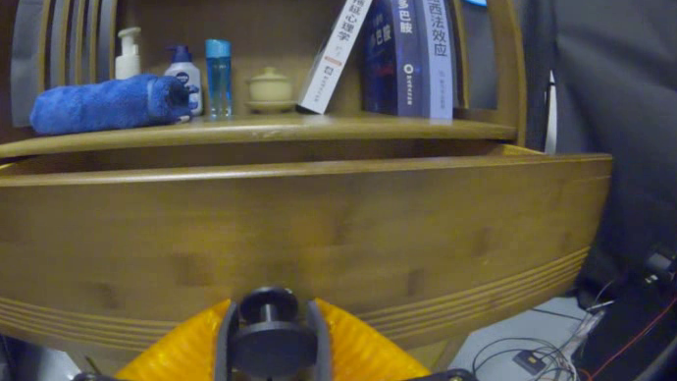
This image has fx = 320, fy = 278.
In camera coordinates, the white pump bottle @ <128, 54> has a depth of 401 millimetres.
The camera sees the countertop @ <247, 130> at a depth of 239 millimetres.
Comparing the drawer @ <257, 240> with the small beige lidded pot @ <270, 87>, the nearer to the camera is the drawer.
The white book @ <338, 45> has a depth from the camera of 413 millimetres.
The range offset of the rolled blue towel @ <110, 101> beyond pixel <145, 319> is 115 millimetres.
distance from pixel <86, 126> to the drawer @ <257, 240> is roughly 260 millimetres
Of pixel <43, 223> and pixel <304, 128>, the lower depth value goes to pixel <43, 223>.
